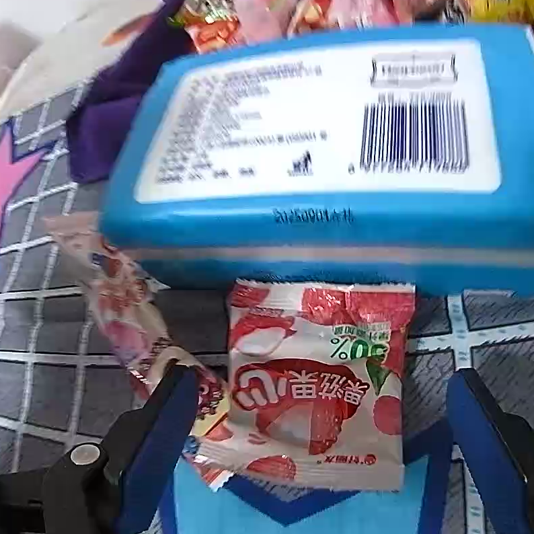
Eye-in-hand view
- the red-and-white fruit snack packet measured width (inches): 2.2
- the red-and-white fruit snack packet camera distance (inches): 5.0
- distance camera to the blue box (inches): 4.4
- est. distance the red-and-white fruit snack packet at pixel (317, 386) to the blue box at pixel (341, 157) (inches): 2.8
